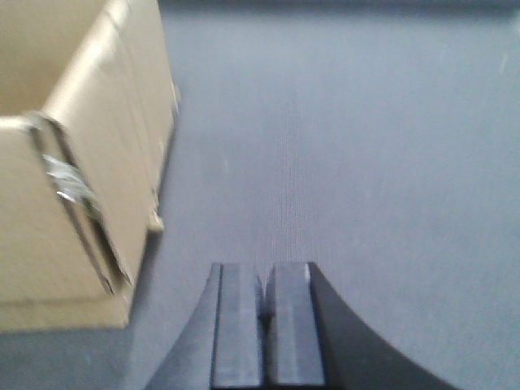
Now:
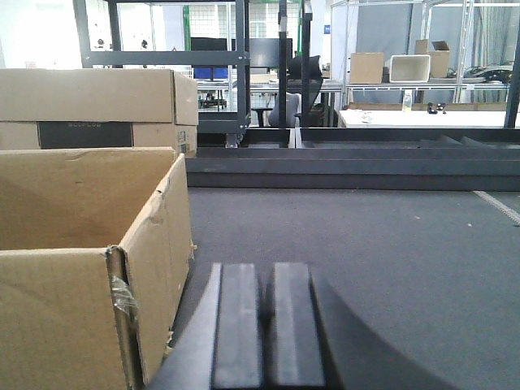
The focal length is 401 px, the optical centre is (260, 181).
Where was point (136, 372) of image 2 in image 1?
[110, 261]
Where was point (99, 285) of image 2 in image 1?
[28, 171]
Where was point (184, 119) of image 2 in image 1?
out of view
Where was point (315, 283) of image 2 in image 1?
on the gripper
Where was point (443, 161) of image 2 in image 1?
out of view
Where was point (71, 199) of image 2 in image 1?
[7, 31]
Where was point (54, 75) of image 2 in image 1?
out of view
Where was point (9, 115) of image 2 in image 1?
out of view
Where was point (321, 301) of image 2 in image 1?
on the gripper
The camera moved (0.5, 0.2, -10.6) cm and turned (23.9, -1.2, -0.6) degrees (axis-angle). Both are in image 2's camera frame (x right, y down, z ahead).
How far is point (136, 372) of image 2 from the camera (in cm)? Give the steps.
In image 1: (110, 261)
Lens distortion: small
With the camera's turn undone = (110, 261) rotated by (-23.9, 1.2, 0.6) degrees = (89, 460)
Disparity in y = 460 - 372 = 88 px
Pixels from centre = 460 - 181 = 279 px
Depth = (focal length * move down - pixels from centre * move ahead) / disparity = (401 * 0.2 - 279 * (-10.6)) / 88 = (80.2 - (-2957.4)) / 88 = 3037.6 / 88 = 34.5 cm
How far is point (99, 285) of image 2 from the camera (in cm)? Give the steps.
In image 1: (28, 171)
Lens distortion: small
With the camera's turn undone = (28, 171) rotated by (-23.9, 1.2, 0.6) degrees = (20, 343)
Disparity in x = 20 - 99 = -79 px
Pixels from centre = 20 - 260 = -240 px
Depth = (focal length * move right - pixels from centre * move ahead) / disparity = (401 * 0.5 - (-240) * (-10.6)) / (-79) = (200.5 - 2544) / (-79) = -2343.5 / (-79) = 29.7 cm
